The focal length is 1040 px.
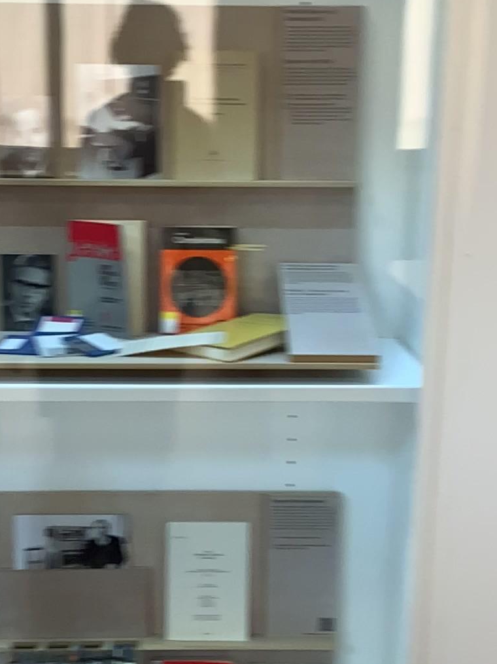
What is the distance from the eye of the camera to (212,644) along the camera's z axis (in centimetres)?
214

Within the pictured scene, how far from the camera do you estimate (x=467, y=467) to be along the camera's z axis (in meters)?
1.73

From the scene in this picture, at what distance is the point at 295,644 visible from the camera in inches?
85.4

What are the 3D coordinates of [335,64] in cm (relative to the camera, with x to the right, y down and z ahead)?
(16, -49, 192)

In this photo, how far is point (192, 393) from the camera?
1.92 metres

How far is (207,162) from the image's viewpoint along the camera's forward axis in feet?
6.37

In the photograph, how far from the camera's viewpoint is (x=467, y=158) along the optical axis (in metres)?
1.61

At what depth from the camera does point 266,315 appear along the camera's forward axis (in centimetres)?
193

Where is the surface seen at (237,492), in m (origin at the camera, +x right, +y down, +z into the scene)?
(-0.02, 0.33, 2.12)

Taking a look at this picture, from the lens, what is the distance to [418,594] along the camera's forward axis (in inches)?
70.1

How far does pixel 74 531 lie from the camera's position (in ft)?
6.95

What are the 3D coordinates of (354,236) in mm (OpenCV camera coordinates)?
(203, -183, 2001)
